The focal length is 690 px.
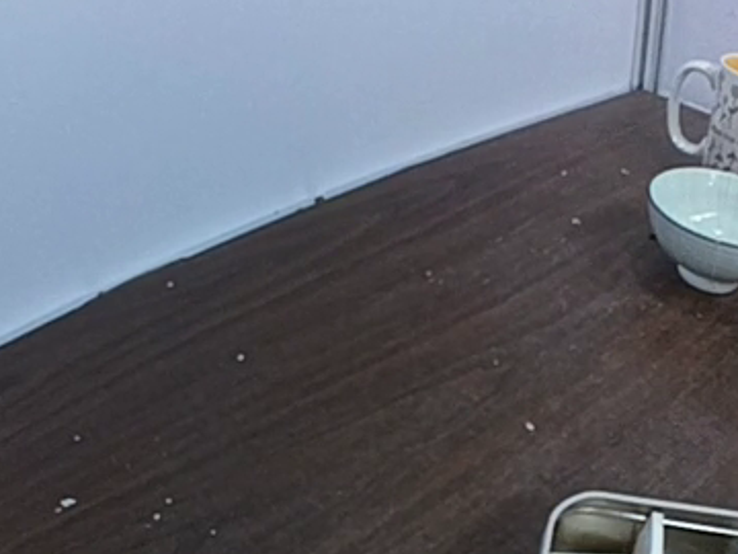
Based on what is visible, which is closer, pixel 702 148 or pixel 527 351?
pixel 527 351

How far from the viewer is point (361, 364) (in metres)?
0.406

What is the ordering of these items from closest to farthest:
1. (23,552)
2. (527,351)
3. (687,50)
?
(23,552), (527,351), (687,50)

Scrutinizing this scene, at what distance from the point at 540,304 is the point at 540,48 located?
0.381 meters

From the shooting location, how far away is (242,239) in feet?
1.775

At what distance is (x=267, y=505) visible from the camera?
32.3cm

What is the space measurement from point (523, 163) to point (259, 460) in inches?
15.52

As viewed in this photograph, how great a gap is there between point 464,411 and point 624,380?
98mm

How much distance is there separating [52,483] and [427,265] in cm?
28.8

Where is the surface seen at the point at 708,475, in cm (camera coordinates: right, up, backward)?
(17.6, -9.8, -31.6)

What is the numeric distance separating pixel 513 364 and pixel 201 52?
0.319 m

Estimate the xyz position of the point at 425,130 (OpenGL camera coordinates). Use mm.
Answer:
(54, 141, -654)

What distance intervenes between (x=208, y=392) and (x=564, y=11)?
22.32 inches

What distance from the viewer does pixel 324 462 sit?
345 millimetres

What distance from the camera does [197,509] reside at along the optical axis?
12.71 inches

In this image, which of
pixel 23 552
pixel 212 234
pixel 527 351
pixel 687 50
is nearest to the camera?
pixel 23 552

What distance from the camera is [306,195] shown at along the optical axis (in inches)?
23.73

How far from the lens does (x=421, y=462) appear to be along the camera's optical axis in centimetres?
34.1

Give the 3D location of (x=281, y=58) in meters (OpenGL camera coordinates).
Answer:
(-0.069, 0.177, -0.536)

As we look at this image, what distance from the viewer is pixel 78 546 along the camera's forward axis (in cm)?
30.6

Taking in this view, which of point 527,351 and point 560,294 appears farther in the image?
point 560,294

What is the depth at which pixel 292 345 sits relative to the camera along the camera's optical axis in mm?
426

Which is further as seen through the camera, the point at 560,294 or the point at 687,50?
the point at 687,50
